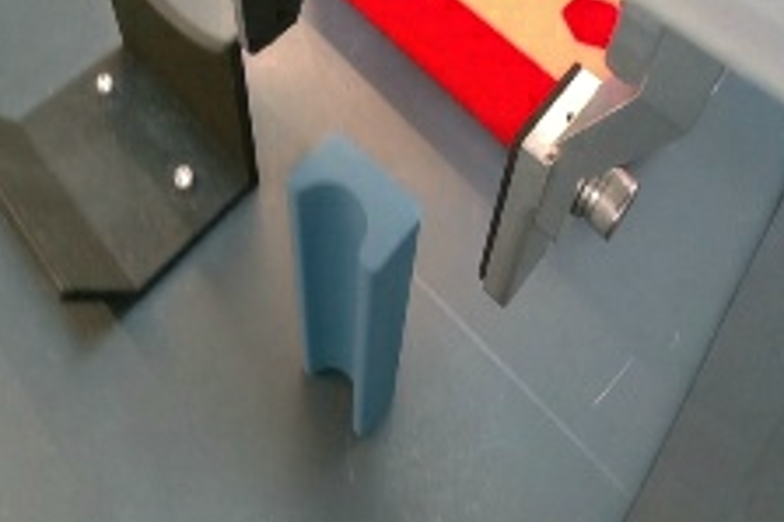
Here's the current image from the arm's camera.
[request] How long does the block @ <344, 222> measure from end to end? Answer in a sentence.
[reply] I'd say 0.104 m.
